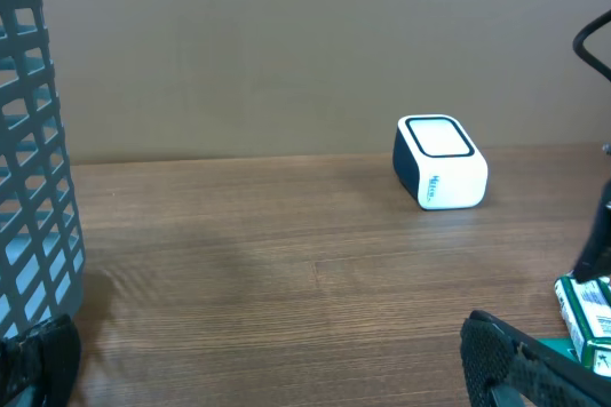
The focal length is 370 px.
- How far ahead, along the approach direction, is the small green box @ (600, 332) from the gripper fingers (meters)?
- 0.122 m
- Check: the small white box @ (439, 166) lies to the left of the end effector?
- No
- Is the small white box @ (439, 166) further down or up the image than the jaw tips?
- Up
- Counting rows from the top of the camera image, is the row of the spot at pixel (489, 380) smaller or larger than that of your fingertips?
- Larger
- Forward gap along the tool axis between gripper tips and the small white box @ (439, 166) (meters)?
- 0.351 m
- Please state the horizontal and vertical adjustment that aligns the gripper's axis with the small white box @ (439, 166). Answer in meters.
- Right by 0.201 m, then down by 0.086 m
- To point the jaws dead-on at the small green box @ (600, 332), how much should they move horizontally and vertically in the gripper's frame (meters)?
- Right by 0.230 m, then down by 0.124 m
